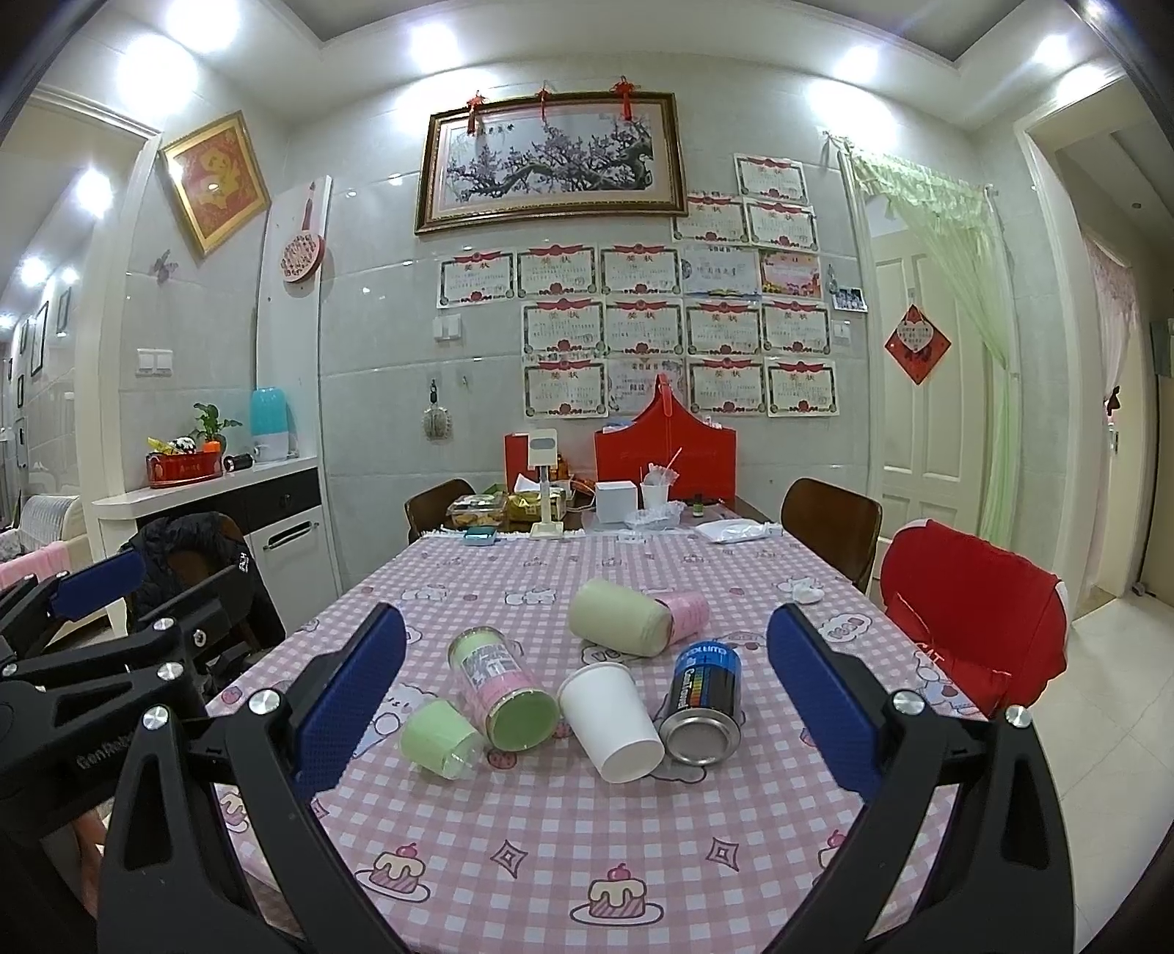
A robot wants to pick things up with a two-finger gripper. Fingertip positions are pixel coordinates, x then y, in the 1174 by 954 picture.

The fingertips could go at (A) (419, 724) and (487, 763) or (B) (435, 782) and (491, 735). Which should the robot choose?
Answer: A

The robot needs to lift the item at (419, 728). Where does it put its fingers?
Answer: [[430, 778], [462, 713]]

